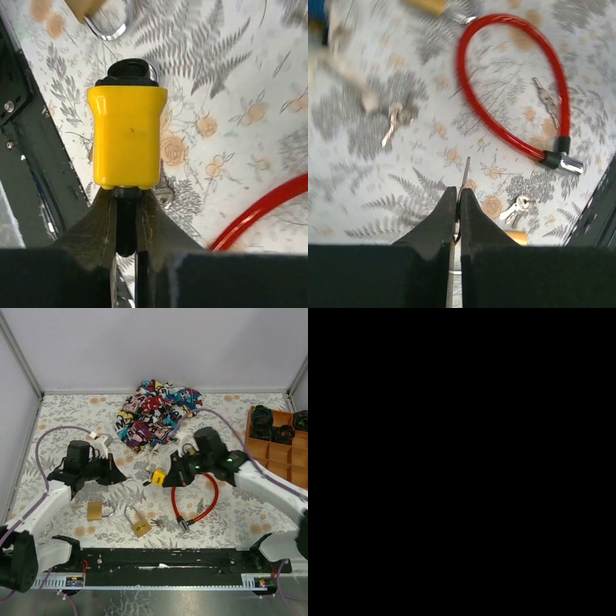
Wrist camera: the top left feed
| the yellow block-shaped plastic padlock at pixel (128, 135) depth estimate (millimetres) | 112 |
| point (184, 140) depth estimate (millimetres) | 314 |
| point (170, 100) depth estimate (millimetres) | 320 |
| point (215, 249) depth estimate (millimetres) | 287 |
